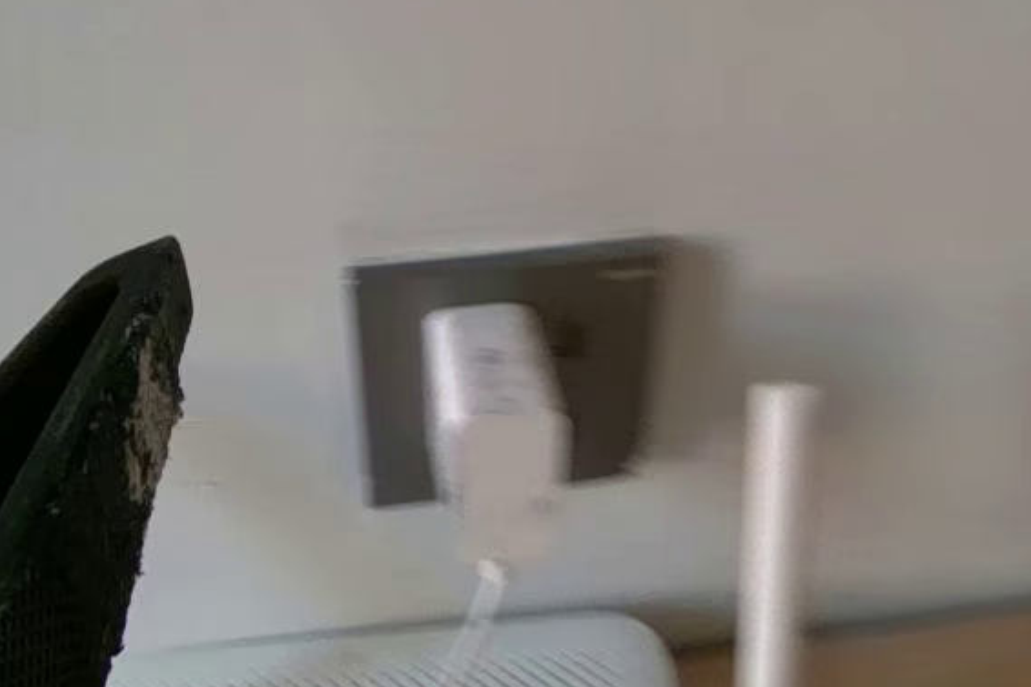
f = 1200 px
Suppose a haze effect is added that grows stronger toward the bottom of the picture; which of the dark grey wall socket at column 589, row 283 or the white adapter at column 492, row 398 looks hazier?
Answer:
the white adapter
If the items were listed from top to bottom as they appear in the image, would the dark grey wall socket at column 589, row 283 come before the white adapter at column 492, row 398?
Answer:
yes
